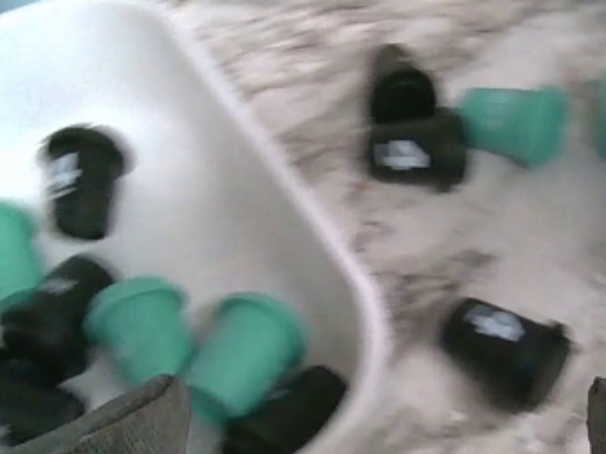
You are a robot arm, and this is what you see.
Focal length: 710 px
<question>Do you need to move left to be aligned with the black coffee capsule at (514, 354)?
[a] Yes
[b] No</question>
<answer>b</answer>
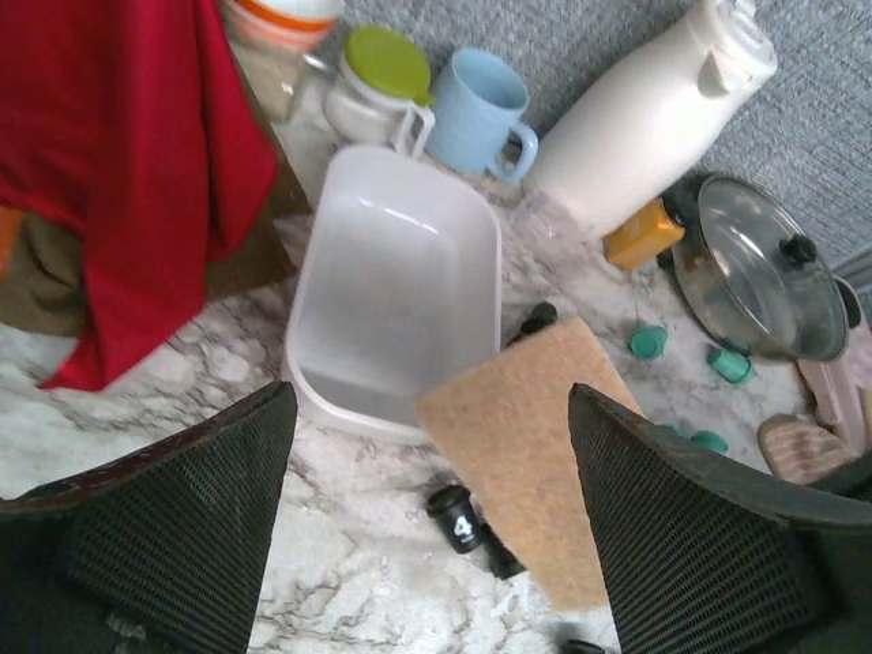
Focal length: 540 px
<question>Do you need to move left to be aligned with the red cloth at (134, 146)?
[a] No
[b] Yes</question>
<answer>b</answer>
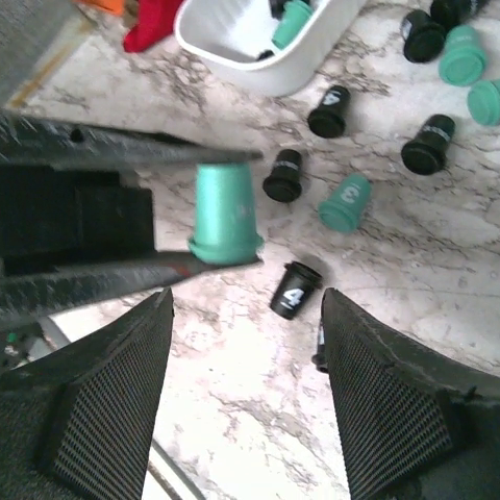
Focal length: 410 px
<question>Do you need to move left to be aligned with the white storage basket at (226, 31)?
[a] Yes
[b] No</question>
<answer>a</answer>
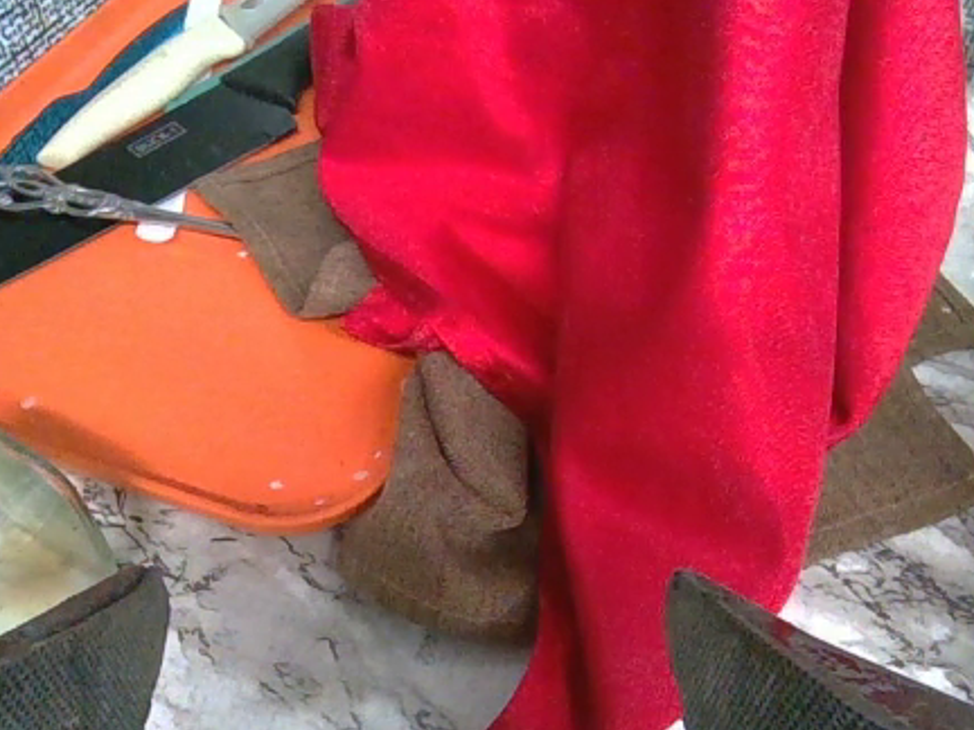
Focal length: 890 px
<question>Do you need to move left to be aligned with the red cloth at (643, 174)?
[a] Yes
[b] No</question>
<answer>b</answer>
